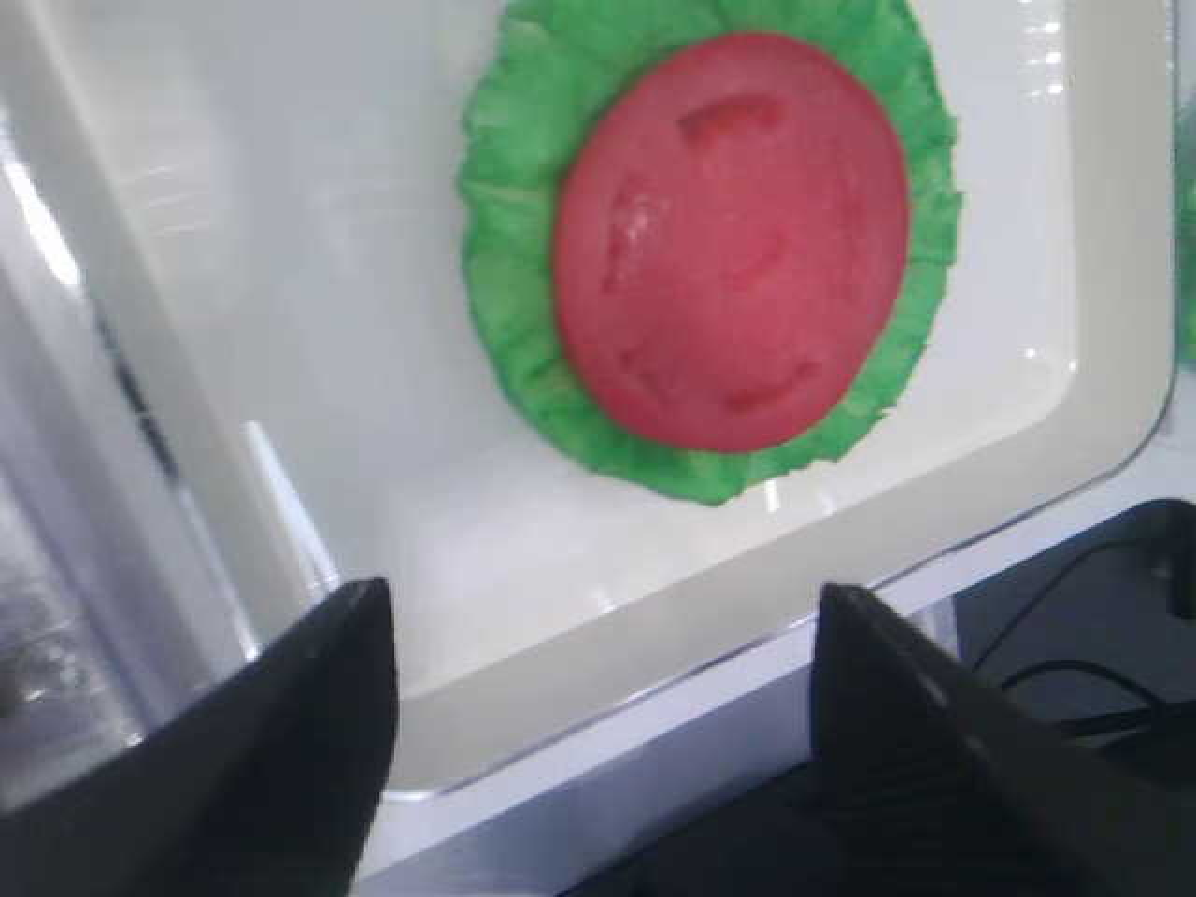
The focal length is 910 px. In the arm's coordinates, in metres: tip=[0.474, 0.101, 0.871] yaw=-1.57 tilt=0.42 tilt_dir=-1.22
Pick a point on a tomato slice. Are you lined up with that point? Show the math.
Tomato slice: at (731, 238)
Where the gripper would land: (440, 446)
Error right in the image ≈ 0.052 m
Error up in the image ≈ 0.046 m
Image right, in the arm's axes = (cos(yaw), sin(yaw)) = (cos(-1.57), sin(-1.57)) = (0.001, -1.000)
Image up, in the arm's axes = (-sin(yaw), cos(yaw)) = (1.000, 0.001)
Move = error right × image right + error up × image up = 0.052 × (0.001, -1.000) + 0.046 × (1.000, 0.001) = (0.046, -0.052) m
New position = tip + move = (0.474, 0.101) + (0.046, -0.052) = (0.520, 0.049) m
Distance to move = √(0.046² + (-0.052)²) = 0.069 m
Lined up (within 0.02 m)? 0.069 ≥ 0.02, so no
